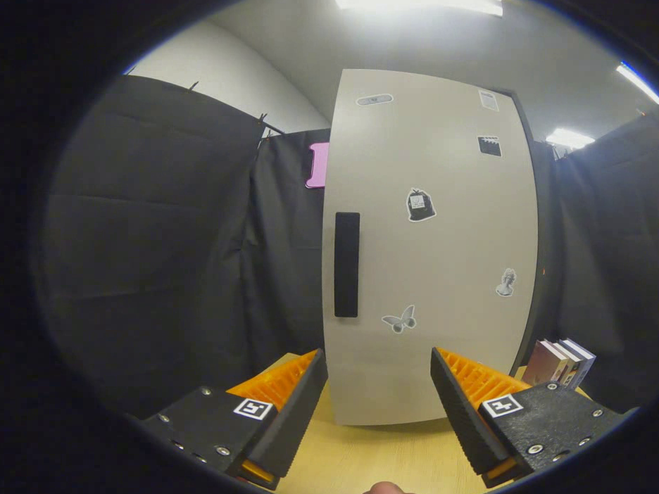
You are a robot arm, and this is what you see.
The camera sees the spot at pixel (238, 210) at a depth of 1.131 meters.
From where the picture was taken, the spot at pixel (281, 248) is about 1.082 meters away.
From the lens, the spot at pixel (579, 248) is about 0.594 meters away.
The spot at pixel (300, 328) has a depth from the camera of 1.016 meters.
